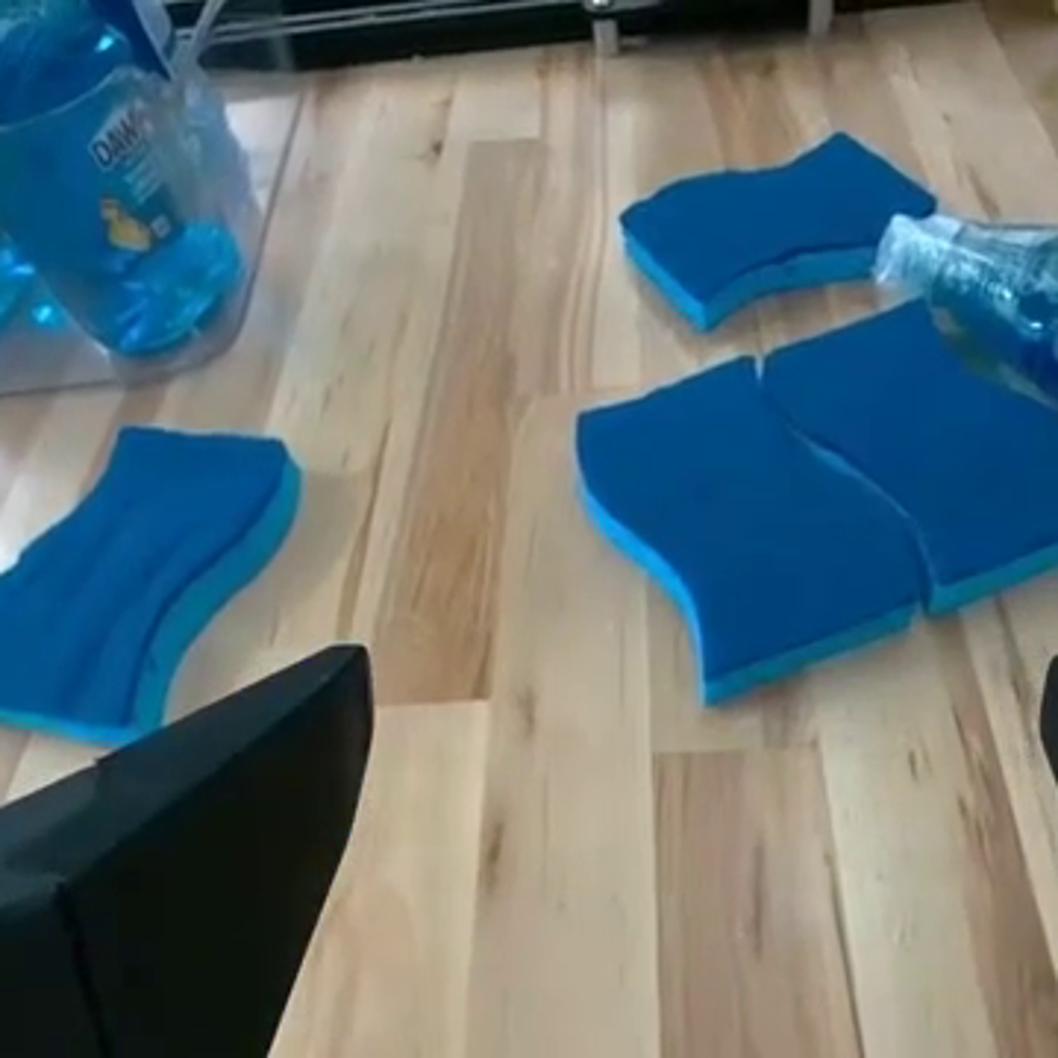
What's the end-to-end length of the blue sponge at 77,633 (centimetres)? 10.5 centimeters
